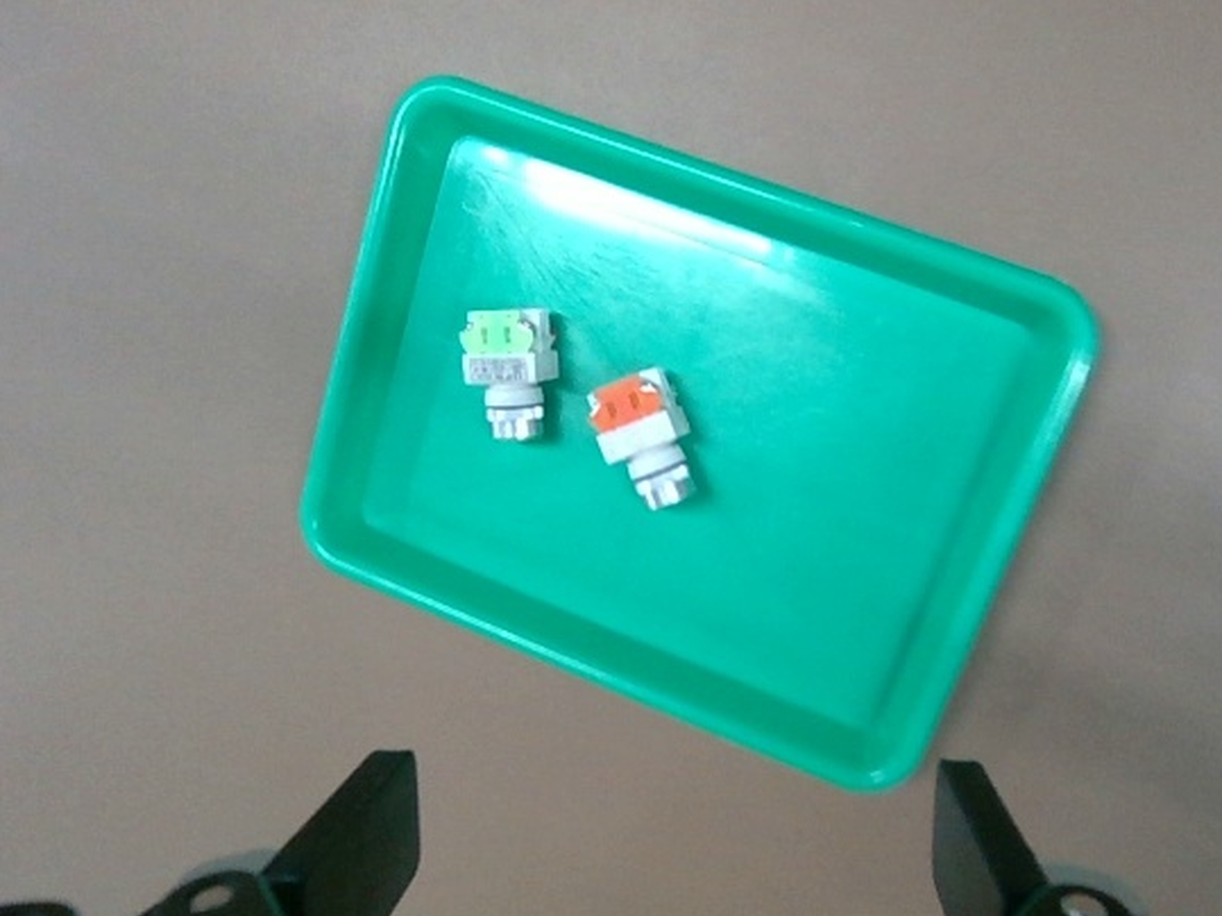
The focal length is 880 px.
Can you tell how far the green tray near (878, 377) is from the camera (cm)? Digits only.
40.8
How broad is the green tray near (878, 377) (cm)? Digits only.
33.4
